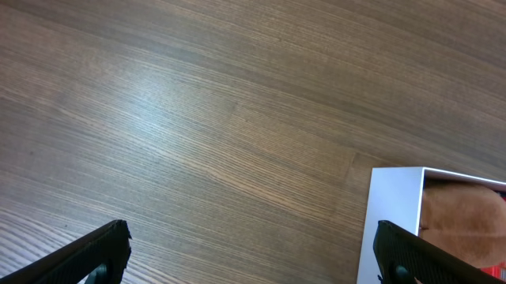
Determine if the end effector, advanced 10 inches along its pointing direction, would still be short of the brown plush at (462,222). True or false? False
In which lateral direction, left or right, does the brown plush at (462,222) sit relative to the gripper? right
